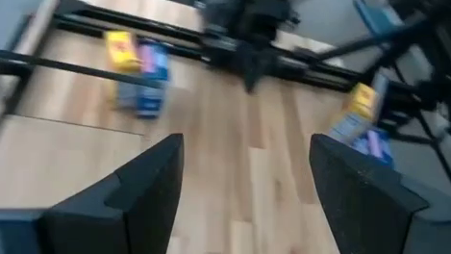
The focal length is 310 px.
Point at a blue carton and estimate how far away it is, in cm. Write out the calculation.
Pixel: (151, 52)
Edge pixels: (151, 118), (154, 44)
Apparent span = √((154 - 151)² + (118 - 44)²) = 74 px
Real span ≈ 12.9 cm
Distance = focal length × real span / apparent span = 310 × 12.9 / 74 = 54.0 cm
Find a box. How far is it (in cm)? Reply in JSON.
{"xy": [123, 63], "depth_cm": 47.8}
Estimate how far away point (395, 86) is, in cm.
85.4
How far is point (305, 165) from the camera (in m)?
0.628
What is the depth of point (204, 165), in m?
0.549
